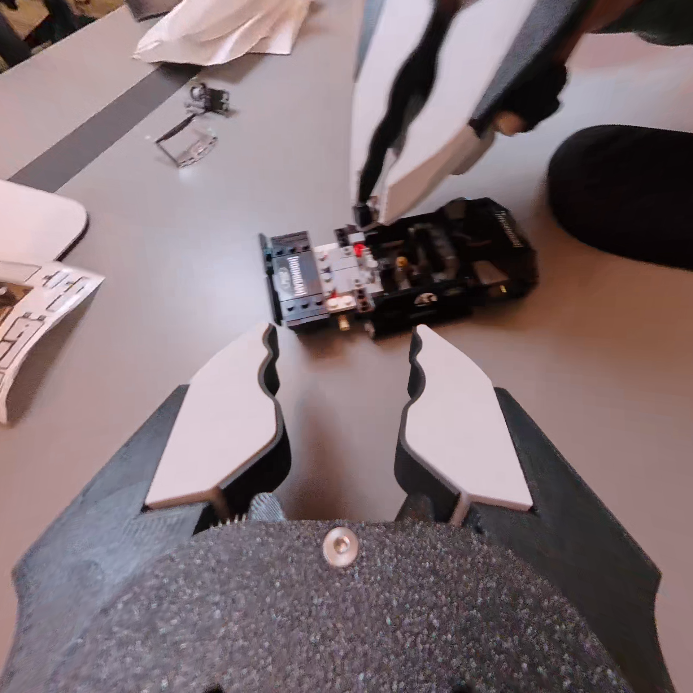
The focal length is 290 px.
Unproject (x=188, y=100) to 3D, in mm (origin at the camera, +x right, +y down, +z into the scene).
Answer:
(-149, -232, 274)

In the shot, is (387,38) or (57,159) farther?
(57,159)

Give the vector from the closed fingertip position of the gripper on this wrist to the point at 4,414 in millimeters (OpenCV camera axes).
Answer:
(-182, 46, 12)

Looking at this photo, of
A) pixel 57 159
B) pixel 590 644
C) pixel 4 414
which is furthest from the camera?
pixel 57 159

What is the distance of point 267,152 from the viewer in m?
0.256

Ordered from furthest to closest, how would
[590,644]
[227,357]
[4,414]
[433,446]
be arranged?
1. [4,414]
2. [227,357]
3. [433,446]
4. [590,644]

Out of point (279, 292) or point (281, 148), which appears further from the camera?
point (281, 148)

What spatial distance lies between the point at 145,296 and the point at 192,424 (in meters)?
0.162

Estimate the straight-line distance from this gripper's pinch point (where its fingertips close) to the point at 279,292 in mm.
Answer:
47

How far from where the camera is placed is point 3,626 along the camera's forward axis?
125 mm

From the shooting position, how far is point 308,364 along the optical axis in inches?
6.88

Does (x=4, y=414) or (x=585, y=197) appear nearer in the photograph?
(x=4, y=414)

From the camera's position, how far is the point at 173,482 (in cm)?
6.2

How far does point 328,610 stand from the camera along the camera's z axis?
0.042 metres

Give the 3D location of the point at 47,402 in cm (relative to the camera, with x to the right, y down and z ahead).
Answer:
(-17.0, 3.2, 16.5)

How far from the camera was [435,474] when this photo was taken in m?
0.065

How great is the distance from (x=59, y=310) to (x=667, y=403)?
0.362m

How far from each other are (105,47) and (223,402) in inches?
19.74

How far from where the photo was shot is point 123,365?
0.175 metres

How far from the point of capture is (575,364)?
17.3cm

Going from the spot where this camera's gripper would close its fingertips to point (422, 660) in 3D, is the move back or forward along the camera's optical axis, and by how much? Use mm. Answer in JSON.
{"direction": "back", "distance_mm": 105}

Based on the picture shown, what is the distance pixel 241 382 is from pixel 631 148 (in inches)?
12.85

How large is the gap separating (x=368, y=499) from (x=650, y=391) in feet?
0.562

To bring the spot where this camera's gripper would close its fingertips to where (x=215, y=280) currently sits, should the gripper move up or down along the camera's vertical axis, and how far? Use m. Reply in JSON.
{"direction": "up", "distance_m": 0.036}

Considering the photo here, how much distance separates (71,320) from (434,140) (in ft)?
0.774

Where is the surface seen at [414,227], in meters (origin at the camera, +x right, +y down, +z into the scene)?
(0.043, -0.076, 0.185)

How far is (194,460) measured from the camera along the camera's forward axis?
2.62 inches
